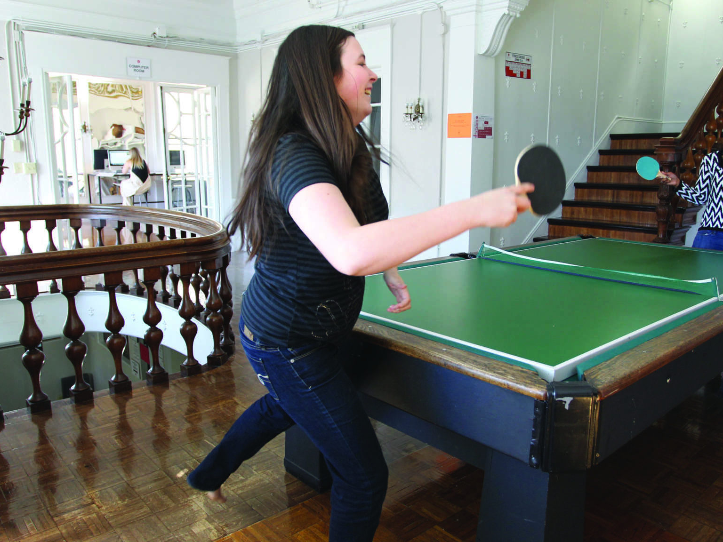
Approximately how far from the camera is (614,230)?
604cm

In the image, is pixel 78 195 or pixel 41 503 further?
pixel 78 195

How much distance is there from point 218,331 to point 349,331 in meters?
2.10

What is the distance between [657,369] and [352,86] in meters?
1.04

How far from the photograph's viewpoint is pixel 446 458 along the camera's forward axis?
2.49 m

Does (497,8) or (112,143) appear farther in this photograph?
(112,143)

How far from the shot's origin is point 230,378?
3345 millimetres

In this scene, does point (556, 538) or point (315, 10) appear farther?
point (315, 10)

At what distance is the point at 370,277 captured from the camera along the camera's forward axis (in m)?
2.44

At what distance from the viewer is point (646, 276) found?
239cm

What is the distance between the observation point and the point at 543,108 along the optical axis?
6.36 m

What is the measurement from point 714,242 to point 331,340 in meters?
3.13

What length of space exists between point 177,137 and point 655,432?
310 inches

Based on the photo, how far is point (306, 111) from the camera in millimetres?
1310

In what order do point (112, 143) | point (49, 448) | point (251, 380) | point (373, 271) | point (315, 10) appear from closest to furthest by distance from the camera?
point (373, 271)
point (49, 448)
point (251, 380)
point (315, 10)
point (112, 143)

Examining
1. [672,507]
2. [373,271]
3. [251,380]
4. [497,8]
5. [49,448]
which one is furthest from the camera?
[497,8]

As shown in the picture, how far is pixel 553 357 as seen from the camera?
1.48 metres

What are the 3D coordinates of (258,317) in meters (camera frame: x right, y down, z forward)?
(-0.25, 0.11, 1.45)

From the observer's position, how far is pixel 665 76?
26.4 feet

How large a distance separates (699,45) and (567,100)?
264 cm

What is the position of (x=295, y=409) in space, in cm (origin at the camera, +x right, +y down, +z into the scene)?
(-16, 34, 146)

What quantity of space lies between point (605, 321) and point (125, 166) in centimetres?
957

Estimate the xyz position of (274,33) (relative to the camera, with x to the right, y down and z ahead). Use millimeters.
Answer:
(-1156, -3175, 8013)
